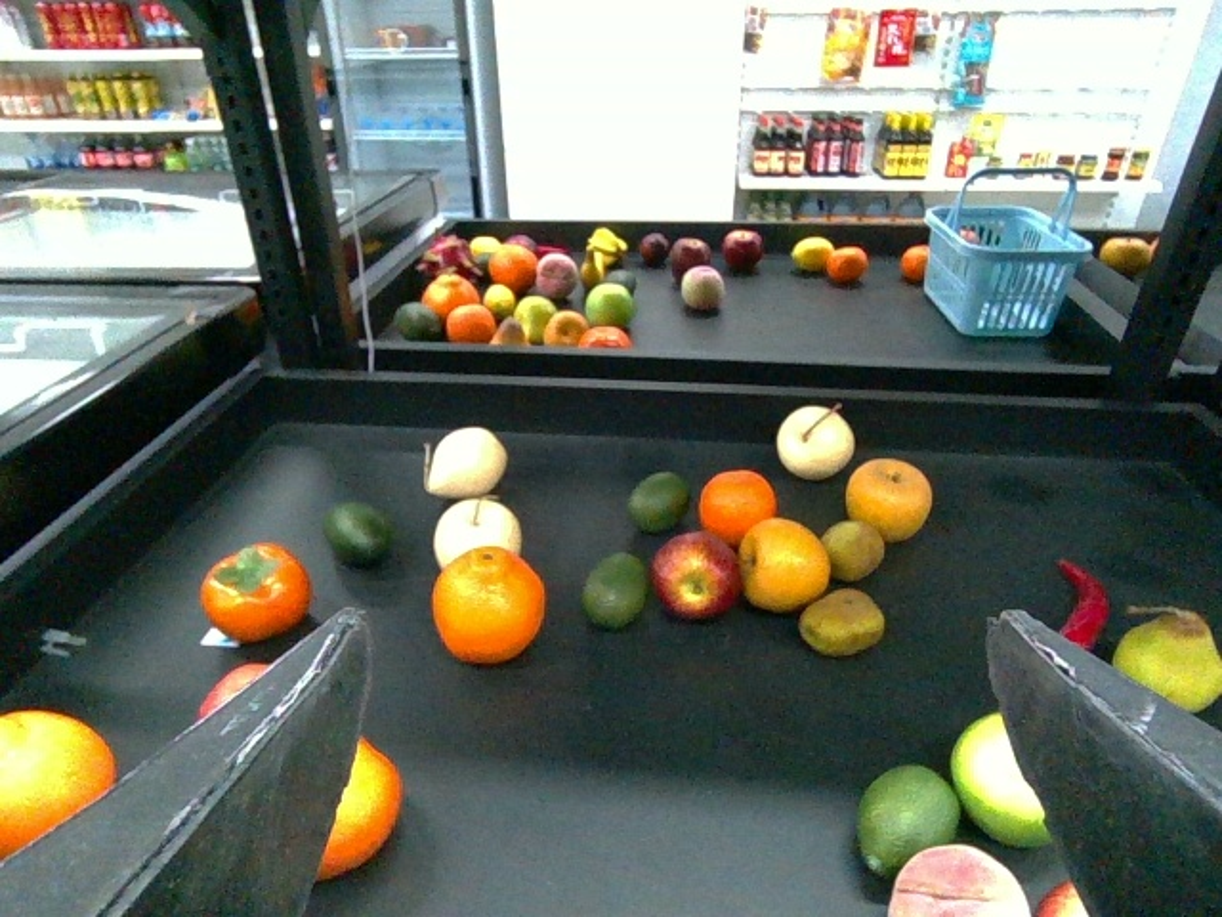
The yellow-orange fruit located at column 783, row 564 and the red chilli located at column 1085, row 602: distance? Use inches. Use a full sentence.
The actual distance between the yellow-orange fruit located at column 783, row 564 and the red chilli located at column 1085, row 602 is close to 11.4 inches.
Find the true width of the yellow-orange fruit located at column 783, row 564. Use inches. Use a full sentence.
The yellow-orange fruit located at column 783, row 564 is approximately 3.3 inches in width.
